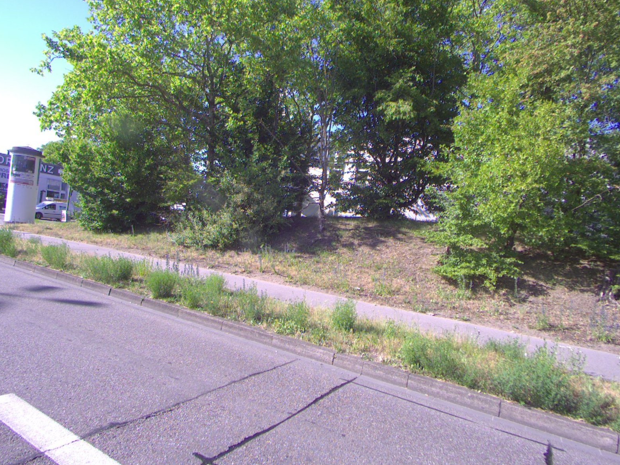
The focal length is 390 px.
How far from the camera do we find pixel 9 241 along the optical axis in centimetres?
1069

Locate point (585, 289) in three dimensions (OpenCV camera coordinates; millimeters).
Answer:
(6506, 1302, 9421)

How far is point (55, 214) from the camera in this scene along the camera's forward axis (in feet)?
122

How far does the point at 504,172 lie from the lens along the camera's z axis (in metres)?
8.88

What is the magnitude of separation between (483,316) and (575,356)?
2.66 meters

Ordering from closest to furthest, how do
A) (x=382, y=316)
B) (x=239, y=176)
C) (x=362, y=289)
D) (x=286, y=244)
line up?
(x=382, y=316)
(x=362, y=289)
(x=286, y=244)
(x=239, y=176)

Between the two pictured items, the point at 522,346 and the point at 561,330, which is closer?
the point at 522,346

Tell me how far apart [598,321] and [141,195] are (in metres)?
16.3

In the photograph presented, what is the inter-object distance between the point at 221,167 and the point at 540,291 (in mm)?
12072

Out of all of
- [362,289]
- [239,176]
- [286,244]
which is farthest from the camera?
[239,176]

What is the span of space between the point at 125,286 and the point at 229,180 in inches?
294

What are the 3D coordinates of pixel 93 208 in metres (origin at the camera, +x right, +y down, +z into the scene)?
(-9.53, -1.01, 16.72)

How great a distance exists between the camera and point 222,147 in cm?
1643

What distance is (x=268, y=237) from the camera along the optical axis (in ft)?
46.7

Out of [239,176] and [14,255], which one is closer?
[14,255]

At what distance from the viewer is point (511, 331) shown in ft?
26.0

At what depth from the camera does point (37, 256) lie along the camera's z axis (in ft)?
33.4

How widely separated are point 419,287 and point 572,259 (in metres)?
4.40

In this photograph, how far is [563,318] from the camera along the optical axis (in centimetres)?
827

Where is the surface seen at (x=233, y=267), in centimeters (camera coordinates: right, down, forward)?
(-235, 104, 1181)

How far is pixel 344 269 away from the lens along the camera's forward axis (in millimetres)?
9976

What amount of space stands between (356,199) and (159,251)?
776 cm

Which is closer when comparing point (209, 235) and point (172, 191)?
point (209, 235)
